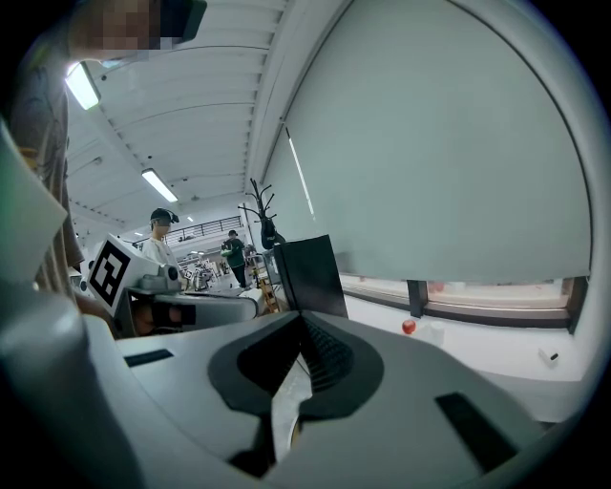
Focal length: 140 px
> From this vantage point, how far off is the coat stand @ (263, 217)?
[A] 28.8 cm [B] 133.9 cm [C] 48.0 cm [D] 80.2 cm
B
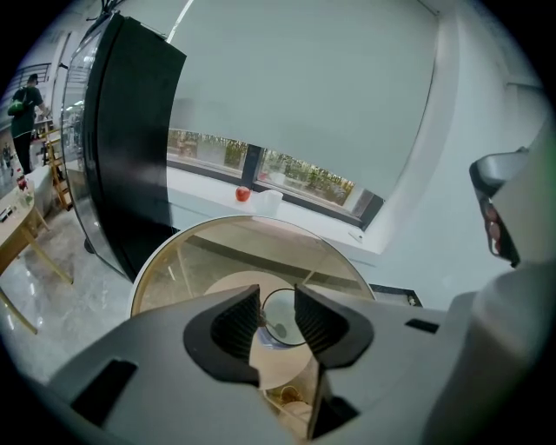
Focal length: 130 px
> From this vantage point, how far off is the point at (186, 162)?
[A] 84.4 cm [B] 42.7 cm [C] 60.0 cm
A
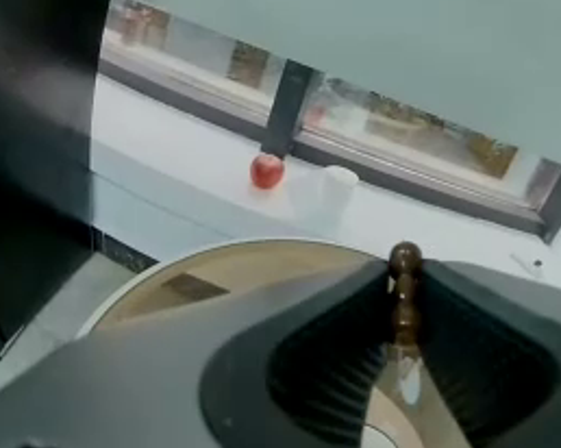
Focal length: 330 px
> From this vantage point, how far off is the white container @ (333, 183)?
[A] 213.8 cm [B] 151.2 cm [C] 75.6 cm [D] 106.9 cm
C
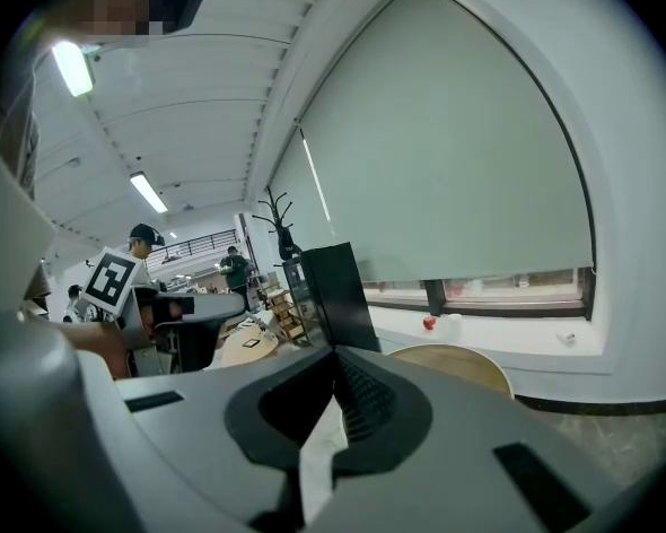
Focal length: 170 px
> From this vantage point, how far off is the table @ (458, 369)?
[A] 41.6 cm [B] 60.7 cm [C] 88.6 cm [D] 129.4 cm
B
